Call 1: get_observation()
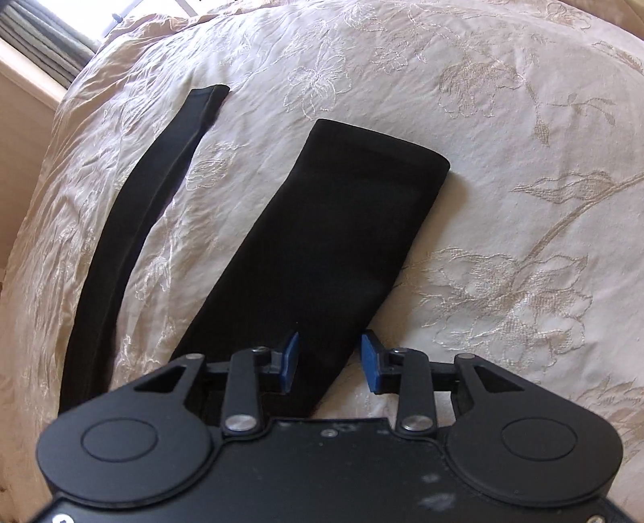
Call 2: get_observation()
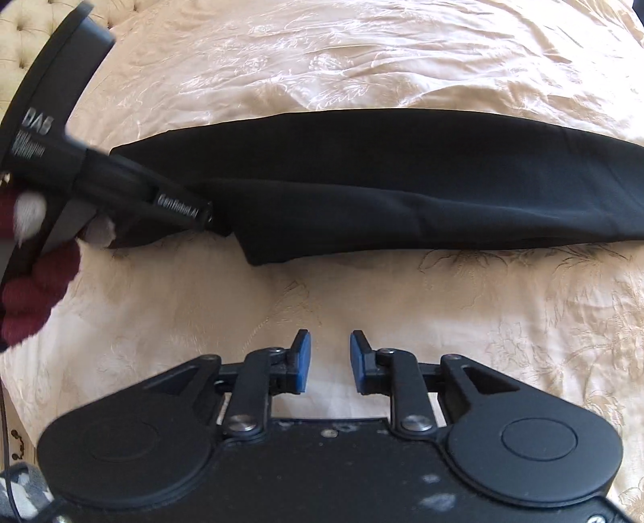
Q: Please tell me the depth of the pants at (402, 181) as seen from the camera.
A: 8.3 inches
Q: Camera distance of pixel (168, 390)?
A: 2.7 inches
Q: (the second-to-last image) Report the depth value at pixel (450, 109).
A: 6.0 inches
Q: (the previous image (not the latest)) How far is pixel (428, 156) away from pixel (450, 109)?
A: 1.6 inches
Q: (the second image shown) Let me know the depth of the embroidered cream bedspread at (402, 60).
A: 10.9 inches
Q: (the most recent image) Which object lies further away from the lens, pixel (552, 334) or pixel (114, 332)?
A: Pixel (114, 332)
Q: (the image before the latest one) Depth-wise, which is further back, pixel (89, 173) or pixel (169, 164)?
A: Pixel (89, 173)
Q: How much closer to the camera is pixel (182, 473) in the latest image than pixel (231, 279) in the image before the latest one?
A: 5.9 inches
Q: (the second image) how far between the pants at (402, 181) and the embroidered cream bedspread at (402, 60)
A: 7.3 inches
